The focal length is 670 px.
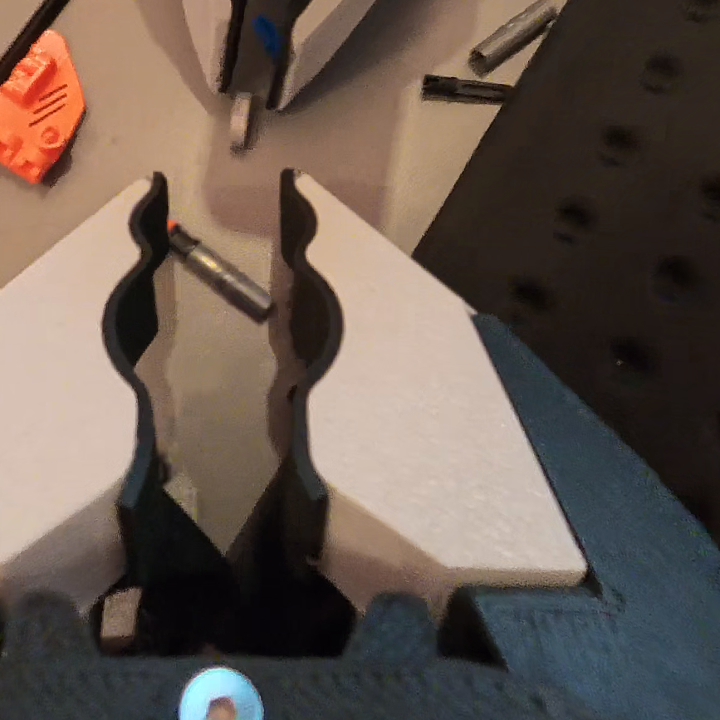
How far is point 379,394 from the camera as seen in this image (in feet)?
0.279

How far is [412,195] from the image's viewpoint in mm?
176

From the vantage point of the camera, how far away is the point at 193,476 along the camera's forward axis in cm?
16.5

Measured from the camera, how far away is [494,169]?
6.48 inches

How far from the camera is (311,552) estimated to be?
8.0cm

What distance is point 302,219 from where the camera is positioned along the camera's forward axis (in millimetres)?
118

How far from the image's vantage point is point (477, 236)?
161 millimetres
